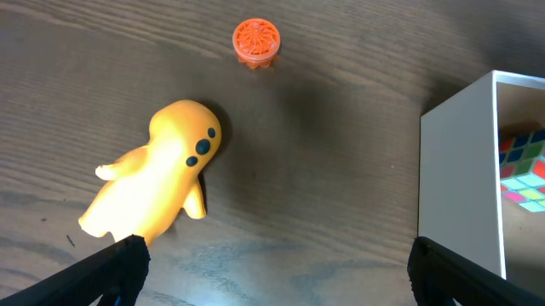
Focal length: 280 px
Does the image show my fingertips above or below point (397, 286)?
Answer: In the image, the fingertips are above point (397, 286).
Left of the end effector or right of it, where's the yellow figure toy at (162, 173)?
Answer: In this image, the yellow figure toy at (162, 173) sits on the gripper's left.
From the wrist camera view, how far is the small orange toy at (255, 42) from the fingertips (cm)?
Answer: The Euclidean distance from the gripper fingertips to the small orange toy at (255, 42) is 25.4cm.
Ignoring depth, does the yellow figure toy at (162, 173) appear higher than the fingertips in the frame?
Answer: Yes.
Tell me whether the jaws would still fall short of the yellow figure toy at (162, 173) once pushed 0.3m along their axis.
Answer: no
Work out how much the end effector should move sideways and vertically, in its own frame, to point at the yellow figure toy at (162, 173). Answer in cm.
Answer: Aligning the claw with the yellow figure toy at (162, 173) in gripper coordinates takes 8.9cm left and 4.0cm down.
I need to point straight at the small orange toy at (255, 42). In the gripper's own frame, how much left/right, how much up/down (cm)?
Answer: The alignment correction needed for the small orange toy at (255, 42) in gripper coordinates is 2.1cm left and 4.9cm up.
